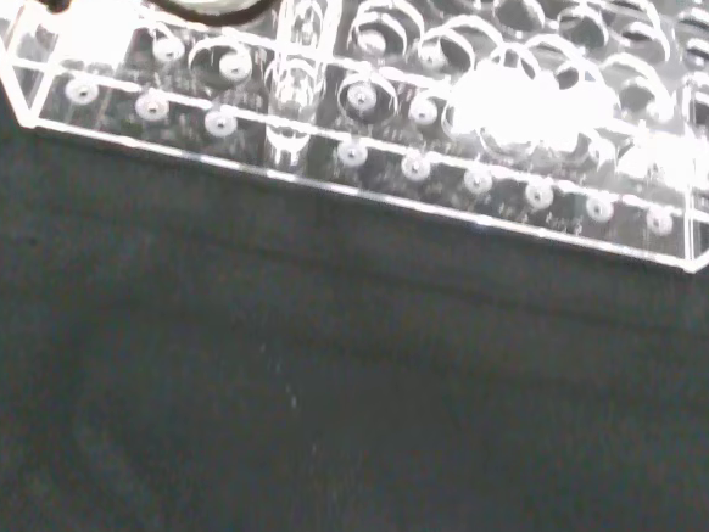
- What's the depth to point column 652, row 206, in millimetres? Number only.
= 248
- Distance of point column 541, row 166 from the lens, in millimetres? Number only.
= 249
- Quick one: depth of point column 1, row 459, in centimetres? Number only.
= 21.8
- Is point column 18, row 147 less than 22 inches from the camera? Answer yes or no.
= Yes
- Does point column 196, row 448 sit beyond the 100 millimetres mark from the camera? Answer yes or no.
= Yes
